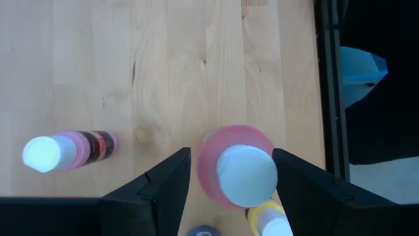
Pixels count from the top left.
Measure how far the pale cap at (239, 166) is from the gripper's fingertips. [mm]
13 mm.
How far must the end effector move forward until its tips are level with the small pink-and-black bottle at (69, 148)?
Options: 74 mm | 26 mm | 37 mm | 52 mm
52 mm
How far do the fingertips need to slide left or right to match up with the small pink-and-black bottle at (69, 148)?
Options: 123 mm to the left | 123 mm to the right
123 mm to the left
